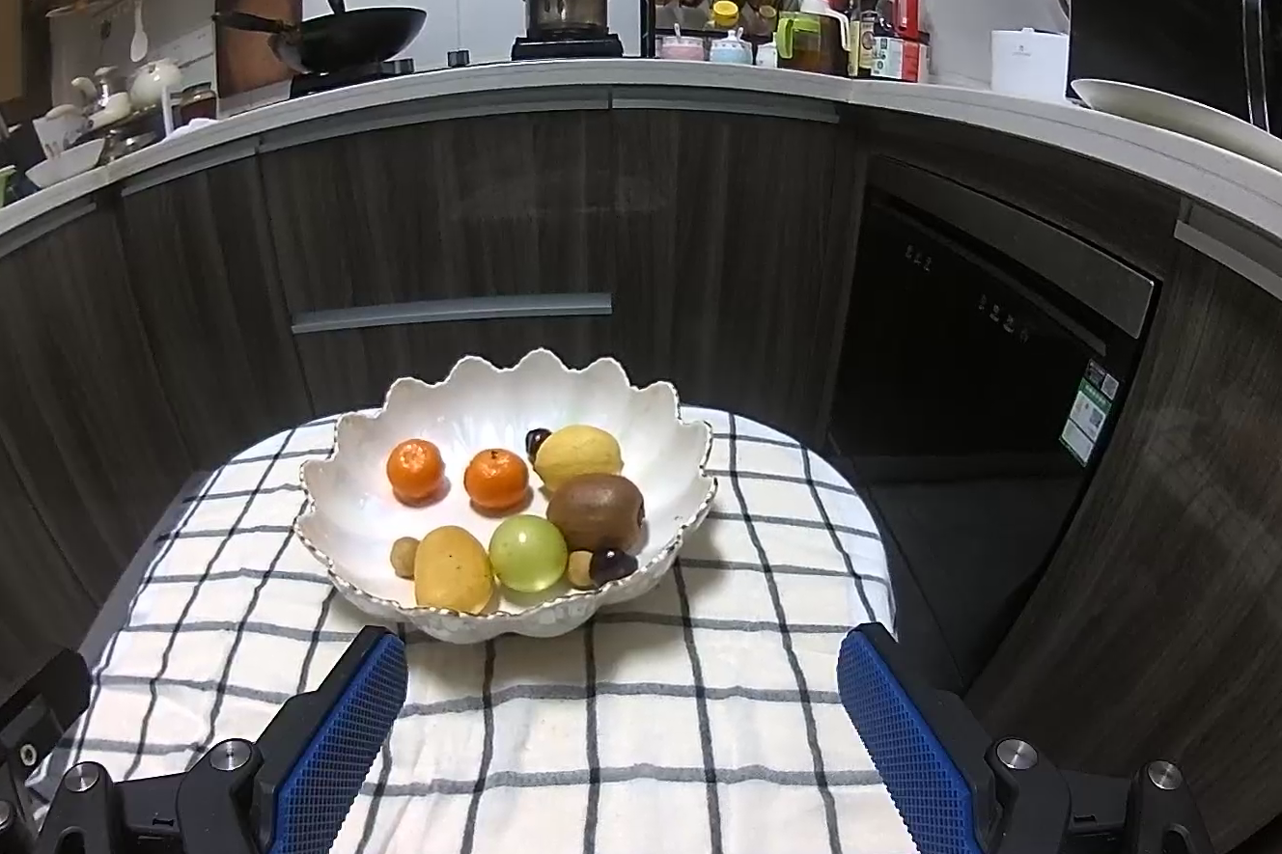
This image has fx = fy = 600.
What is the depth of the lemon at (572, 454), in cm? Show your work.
True span ≈ 6.2 cm
Endpoints: (534, 465), (618, 443)
Span in the image = sqrt((618 - 534)^2 + (465 - 443)^2) = 87 px
Depth = focal length * true span / span in the image = 600 * 6.2 / 87 = 42.8 cm
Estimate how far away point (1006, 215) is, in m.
0.48
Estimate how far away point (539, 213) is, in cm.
87.4
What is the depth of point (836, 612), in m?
0.36
